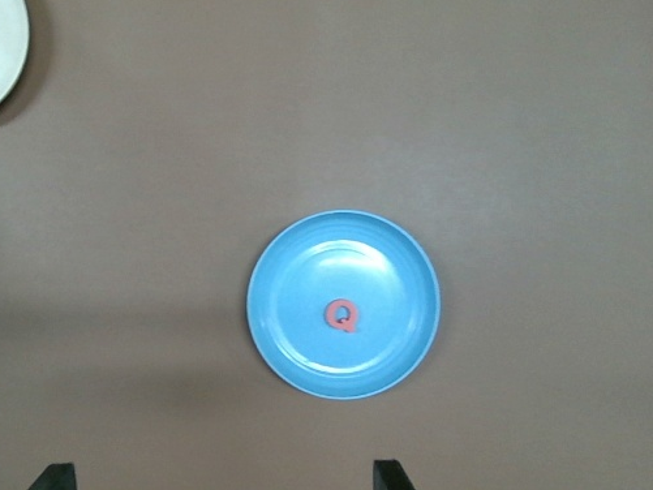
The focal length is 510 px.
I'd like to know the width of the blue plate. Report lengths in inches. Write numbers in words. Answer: Eight inches
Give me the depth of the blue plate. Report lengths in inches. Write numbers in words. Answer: Twenty-one inches
